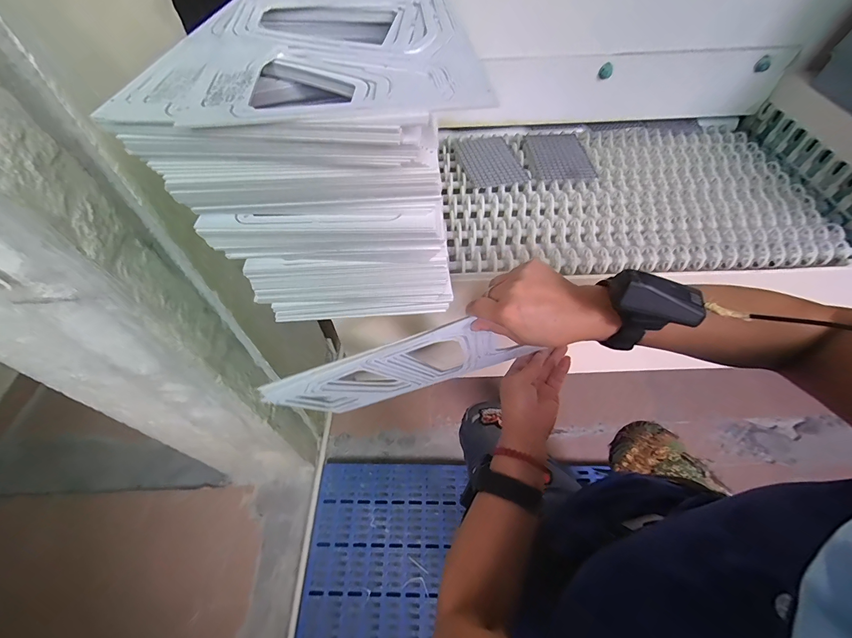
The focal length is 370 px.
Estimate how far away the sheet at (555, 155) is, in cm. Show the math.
Edges: (525, 159), (588, 156)
Physical span ≈ 12.2 cm
Span in the image = sqrt((588 - 525)^2 + (159 - 156)^2) = 63 px
Distance from the camera = focal length * physical span / span in the image = 370 * 12.2 / 63 = 71.7 cm
